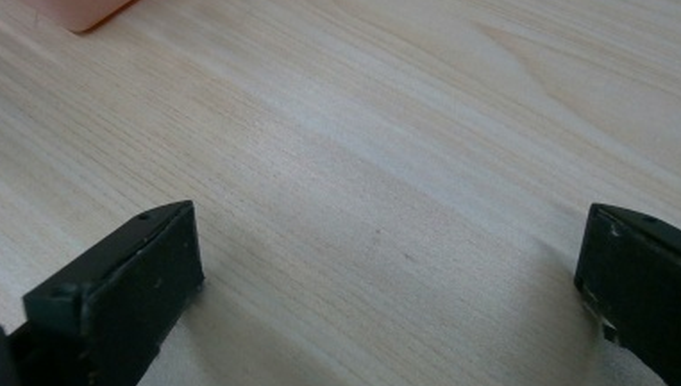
Query: Which one's further back, pixel (445, 329) or the basket at (90, 0)?
Result: The basket at (90, 0).
Query: So how far is the basket at (90, 0) from pixel (445, 329)? Roughly is fine. Say it as you would aloud.
Result: Sixteen centimetres.
Query: What's nearer the camera in this picture, pixel (481, 50) or pixel (274, 372)?
Result: Pixel (274, 372).
Query: Depth estimate for pixel (235, 95), please. Roughly is fine. Say it as you would aloud.
Result: Thirteen centimetres.
